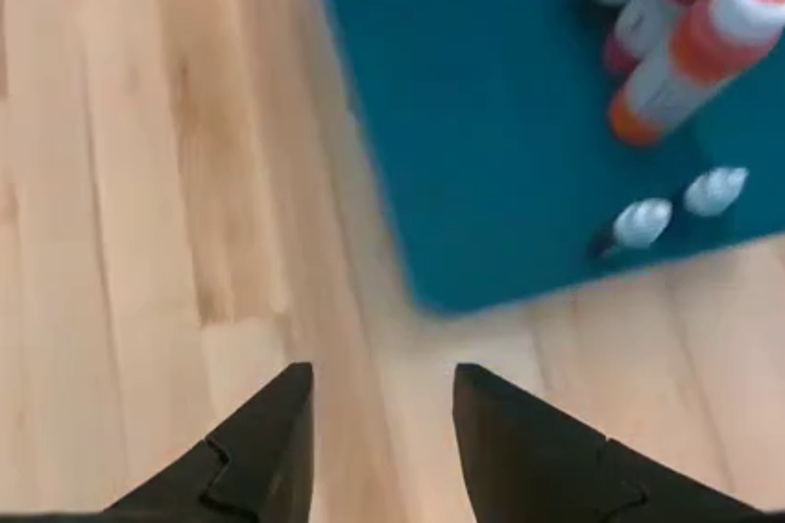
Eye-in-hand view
[request] After applying np.flipud to the image, which would appear higher, the tiny bottle @ (713, 193) or the small bottle @ (724, 37)?
[reply] the tiny bottle
[request] Nudging the tiny bottle @ (713, 193) sideways with fingers on its left side in the camera's view: away from the gripper or toward the gripper?
[reply] away from the gripper
